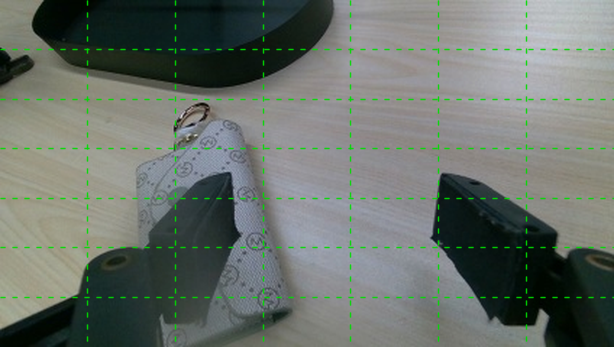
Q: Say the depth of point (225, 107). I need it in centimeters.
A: 21.3 centimeters.
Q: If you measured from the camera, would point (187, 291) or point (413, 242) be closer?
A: Point (187, 291).
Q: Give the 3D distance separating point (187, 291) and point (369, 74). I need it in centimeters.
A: 17.2 centimeters.
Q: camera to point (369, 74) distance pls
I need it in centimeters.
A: 20.0 centimeters.
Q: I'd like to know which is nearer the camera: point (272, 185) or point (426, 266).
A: Point (426, 266).
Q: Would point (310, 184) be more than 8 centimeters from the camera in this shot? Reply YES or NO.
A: YES.
